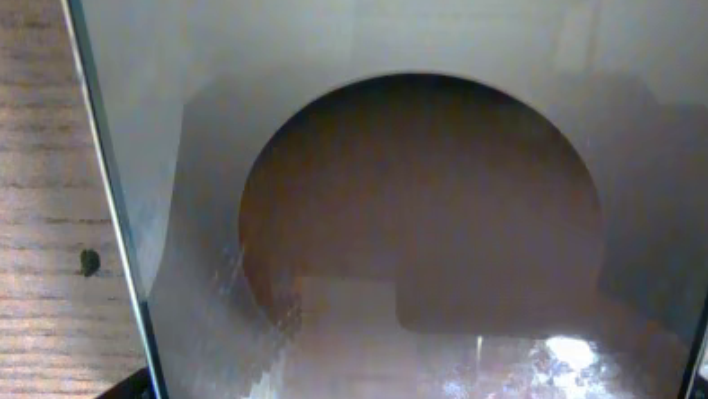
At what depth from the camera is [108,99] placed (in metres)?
0.073

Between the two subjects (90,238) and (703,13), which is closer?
(703,13)

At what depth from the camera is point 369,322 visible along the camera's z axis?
0.264ft

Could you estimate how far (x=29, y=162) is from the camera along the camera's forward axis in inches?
3.25

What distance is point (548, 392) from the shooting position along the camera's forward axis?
0.082 metres

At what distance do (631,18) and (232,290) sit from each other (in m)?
0.060

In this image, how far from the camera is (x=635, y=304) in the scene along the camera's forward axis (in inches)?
2.99

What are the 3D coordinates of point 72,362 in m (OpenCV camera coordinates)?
(-0.044, 0.026, 0.098)

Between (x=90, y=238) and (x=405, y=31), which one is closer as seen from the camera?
(x=405, y=31)

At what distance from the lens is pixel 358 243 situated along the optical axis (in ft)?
0.249

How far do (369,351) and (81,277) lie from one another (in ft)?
0.143

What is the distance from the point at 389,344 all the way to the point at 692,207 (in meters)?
0.044

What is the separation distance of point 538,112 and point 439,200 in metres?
0.016

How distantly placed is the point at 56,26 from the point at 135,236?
0.089ft

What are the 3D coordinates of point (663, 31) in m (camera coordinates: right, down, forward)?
(0.035, -0.019, 0.062)

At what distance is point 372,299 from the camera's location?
0.079 metres

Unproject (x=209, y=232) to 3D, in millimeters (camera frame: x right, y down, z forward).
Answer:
(-18, 4, 78)

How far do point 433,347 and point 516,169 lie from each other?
28 mm

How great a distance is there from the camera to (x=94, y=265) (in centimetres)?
8.9

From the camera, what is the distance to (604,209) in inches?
2.78
